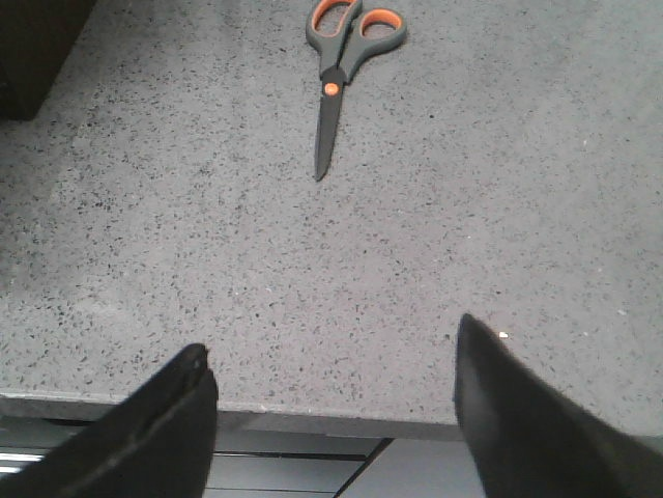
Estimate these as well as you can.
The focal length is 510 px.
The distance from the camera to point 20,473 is 0.07 metres.
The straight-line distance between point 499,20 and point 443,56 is 0.08 metres.
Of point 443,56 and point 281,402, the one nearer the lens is point 281,402.
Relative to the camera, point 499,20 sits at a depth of 0.45 metres.
